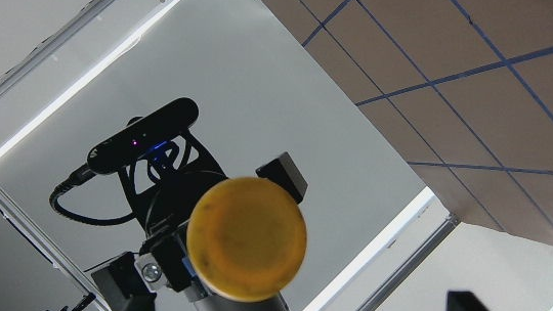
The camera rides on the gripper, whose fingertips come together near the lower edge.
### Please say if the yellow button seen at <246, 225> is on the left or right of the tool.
left

